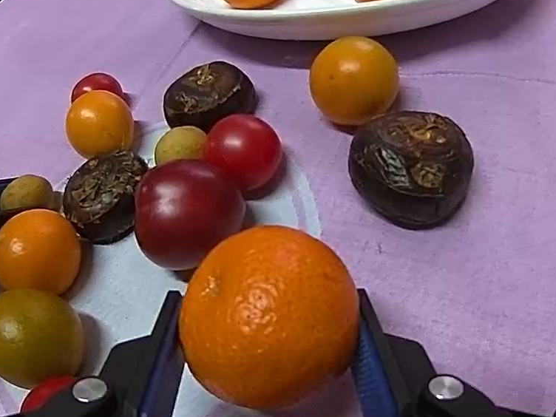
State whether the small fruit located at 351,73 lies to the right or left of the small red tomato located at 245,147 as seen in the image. Right.
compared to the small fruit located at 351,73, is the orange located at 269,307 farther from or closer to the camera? Closer.
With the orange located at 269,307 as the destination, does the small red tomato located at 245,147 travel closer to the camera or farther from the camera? Closer.
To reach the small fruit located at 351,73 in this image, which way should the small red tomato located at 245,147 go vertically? Up.
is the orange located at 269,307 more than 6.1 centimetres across No.
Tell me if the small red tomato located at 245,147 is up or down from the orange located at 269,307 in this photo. Up.
